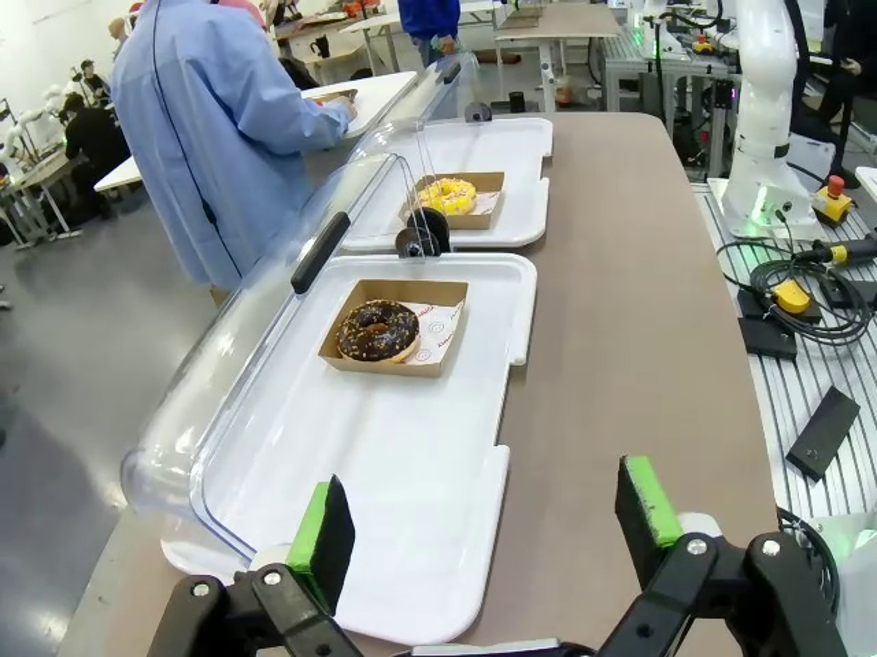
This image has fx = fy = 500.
**Question:** How far does the camera sit from the yellow donut seen at [448, 195], in cm?
**Answer:** Approx. 73 cm

**Question:** how wide the chocolate donut seen at [378, 331] is, in cm?
**Answer:** Approx. 9 cm

**Question:** Tell me how far into the scene the chocolate donut seen at [378, 331] sits, measured from the camera. (in cm)
**Answer:** Approx. 53 cm

**Question:** dist the chocolate donut seen at [378, 331] to the yellow donut seen at [448, 195], in cm?
**Answer:** Approx. 30 cm

